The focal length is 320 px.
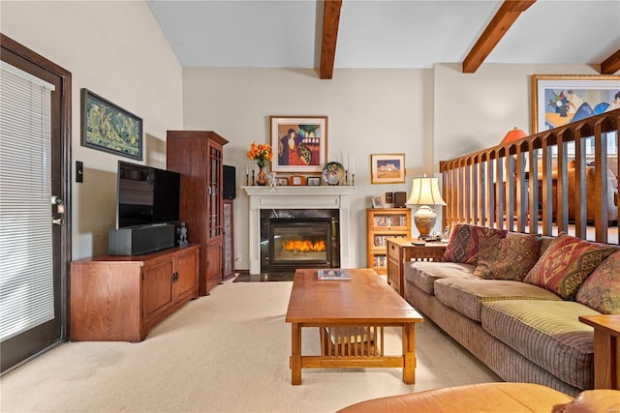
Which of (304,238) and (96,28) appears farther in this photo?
(304,238)

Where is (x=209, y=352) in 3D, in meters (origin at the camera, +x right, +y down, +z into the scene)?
(-0.72, 1.04, 2.27)

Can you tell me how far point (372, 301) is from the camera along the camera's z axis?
2066mm

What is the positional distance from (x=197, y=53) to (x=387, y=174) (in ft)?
11.4

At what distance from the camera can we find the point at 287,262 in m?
5.03

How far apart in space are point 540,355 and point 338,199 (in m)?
3.67

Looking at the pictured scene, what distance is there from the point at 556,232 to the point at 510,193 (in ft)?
1.73

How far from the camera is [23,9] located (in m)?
2.23

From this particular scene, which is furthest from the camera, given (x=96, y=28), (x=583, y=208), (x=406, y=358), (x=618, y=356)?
(x=96, y=28)

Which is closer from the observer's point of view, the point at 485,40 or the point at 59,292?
the point at 59,292

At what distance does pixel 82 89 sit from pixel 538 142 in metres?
4.08

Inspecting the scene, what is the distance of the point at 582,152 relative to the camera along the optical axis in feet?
7.82

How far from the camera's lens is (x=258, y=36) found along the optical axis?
454 centimetres

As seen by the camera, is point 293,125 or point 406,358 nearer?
point 406,358

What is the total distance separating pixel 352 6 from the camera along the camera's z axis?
411cm

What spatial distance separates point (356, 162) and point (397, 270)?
2.07m

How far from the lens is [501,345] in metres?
1.80

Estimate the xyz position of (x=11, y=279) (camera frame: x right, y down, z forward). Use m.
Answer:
(-1.92, 0.47, 2.04)

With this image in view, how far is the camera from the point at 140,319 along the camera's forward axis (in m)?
2.46

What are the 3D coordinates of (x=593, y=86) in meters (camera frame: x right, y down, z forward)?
(4.44, -1.88, 4.99)

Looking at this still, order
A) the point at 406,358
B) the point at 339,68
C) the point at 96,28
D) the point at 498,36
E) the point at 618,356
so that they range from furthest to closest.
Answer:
1. the point at 339,68
2. the point at 498,36
3. the point at 96,28
4. the point at 406,358
5. the point at 618,356

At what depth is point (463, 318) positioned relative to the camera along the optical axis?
2.20 meters

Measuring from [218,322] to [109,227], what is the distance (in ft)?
4.82
